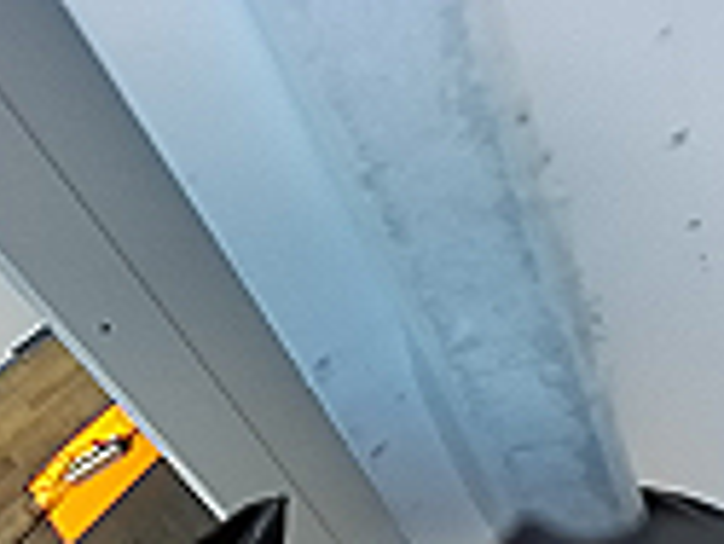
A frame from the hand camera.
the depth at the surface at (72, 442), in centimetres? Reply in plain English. The distance between the lens and the surface at (72, 442) is 201.8 centimetres.
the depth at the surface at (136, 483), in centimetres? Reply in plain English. The distance between the lens and the surface at (136, 483) is 169.8 centimetres.
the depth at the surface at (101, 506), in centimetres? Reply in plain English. The distance between the lens and the surface at (101, 506) is 167.1 centimetres.
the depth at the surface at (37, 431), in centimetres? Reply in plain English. The distance between the lens and the surface at (37, 431) is 222.6 centimetres.
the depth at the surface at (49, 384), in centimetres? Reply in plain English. The distance between the lens and the surface at (49, 384) is 254.2 centimetres.
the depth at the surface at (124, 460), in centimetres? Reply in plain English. The distance between the lens and the surface at (124, 460) is 181.7 centimetres.
